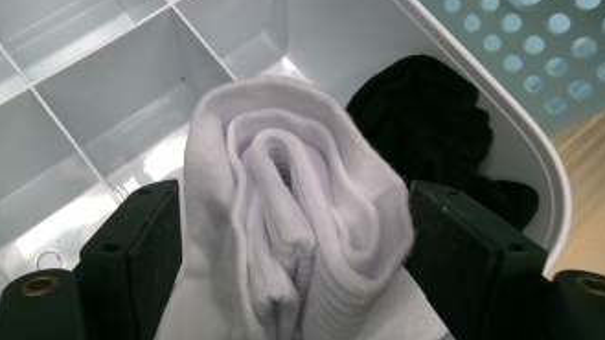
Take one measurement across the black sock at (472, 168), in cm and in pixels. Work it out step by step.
Physical span ≈ 7.2 cm
Endpoints: (382, 72), (525, 225)
Span in pixels = √((525 - 382)² + (225 - 72)²) = 209 px
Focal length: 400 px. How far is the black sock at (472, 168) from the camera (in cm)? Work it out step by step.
Depth = focal length · physical span / span in pixels = 400 · 7.2 / 209 = 13.8 cm
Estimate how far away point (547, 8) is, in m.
0.175
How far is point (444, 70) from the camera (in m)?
0.141
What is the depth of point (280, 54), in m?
0.215
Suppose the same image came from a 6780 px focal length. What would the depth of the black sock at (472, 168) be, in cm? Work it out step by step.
Depth = focal length · physical span / span in pixels = 6780 · 7.2 / 209 = 233.6 cm
